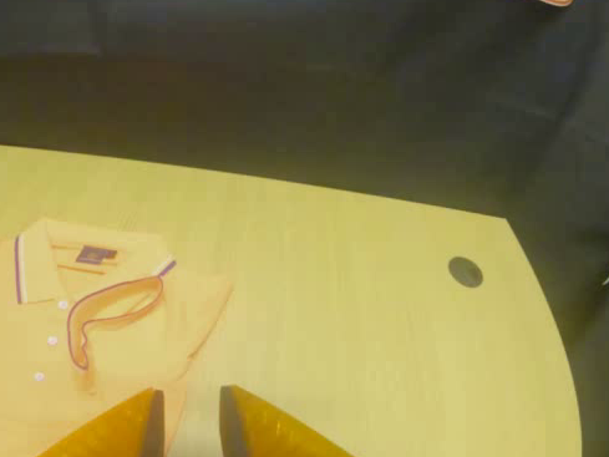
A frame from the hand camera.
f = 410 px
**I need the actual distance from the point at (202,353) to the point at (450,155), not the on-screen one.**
Looks like 18 in.

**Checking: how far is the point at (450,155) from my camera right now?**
Close to 22 in.

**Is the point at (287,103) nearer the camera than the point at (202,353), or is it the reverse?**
Going with the point at (202,353).

